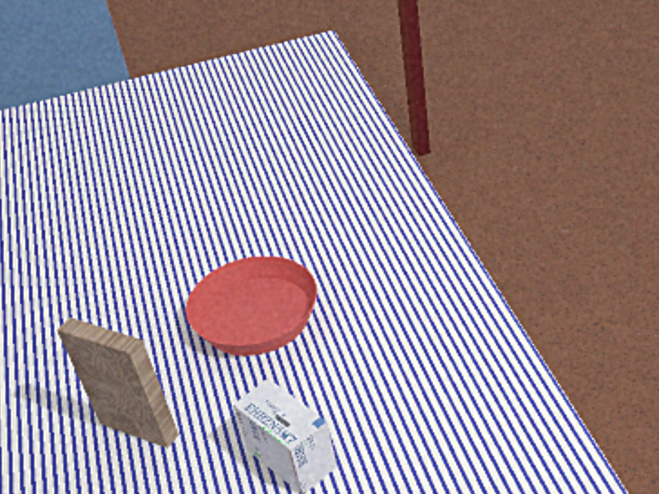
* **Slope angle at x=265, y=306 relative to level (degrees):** 0
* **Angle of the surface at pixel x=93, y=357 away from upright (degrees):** 0
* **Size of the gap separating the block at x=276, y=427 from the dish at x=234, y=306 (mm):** 72
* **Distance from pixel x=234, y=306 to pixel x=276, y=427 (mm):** 205
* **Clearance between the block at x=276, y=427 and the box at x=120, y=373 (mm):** 60
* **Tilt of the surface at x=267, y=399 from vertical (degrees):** 90
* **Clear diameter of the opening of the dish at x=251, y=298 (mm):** 114
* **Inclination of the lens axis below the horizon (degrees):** 38
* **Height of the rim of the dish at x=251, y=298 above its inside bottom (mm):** 19
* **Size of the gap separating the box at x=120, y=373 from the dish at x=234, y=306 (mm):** 81
